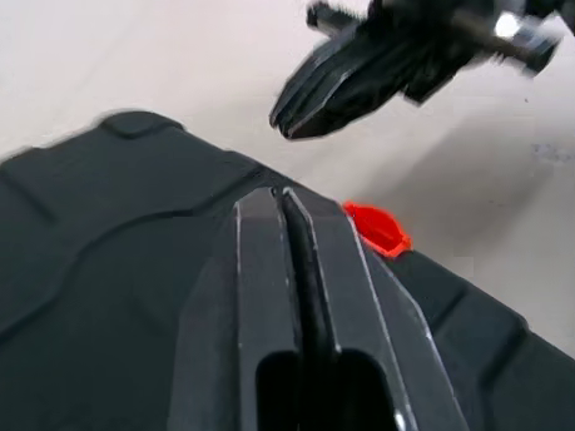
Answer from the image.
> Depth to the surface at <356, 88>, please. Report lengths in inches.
8.4 in
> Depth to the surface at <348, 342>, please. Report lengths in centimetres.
5.8 cm
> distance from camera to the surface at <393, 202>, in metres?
0.306 m
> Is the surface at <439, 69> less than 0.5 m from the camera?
yep
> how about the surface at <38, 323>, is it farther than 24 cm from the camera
nope
